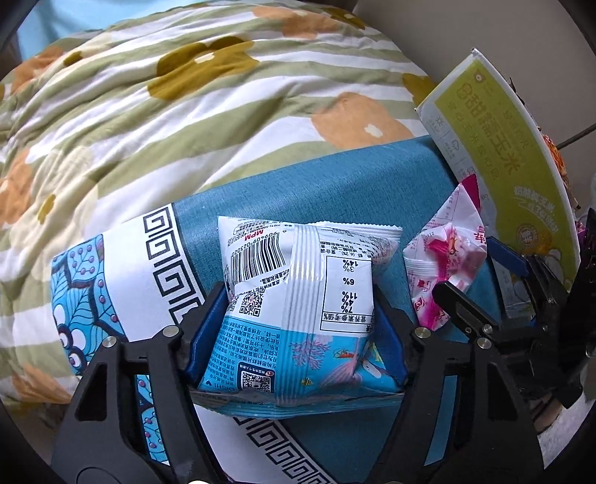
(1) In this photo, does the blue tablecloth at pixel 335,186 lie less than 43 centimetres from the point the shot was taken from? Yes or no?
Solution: Yes.
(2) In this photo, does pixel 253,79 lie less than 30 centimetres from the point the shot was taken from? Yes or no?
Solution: No.
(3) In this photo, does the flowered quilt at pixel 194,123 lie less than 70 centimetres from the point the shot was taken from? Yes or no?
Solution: Yes.
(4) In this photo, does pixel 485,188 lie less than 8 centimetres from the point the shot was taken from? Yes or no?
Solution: No.
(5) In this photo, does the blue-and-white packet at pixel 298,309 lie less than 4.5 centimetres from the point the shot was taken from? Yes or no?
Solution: No.
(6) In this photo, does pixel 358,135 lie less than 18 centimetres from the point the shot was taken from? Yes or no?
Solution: No.
